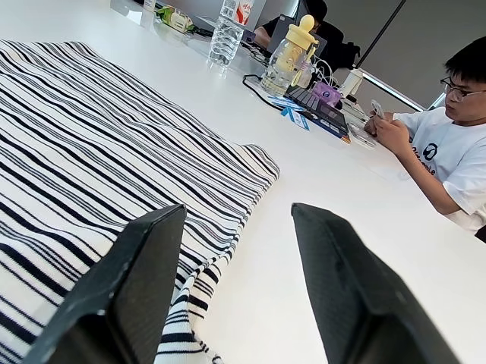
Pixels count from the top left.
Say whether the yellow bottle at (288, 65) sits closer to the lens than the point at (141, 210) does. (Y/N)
N

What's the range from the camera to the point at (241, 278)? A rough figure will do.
17 centimetres

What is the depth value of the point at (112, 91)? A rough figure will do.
28 centimetres

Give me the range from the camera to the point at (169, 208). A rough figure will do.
9 centimetres

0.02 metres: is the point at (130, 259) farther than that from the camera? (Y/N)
Y

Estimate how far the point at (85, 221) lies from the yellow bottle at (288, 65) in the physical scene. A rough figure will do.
65 centimetres

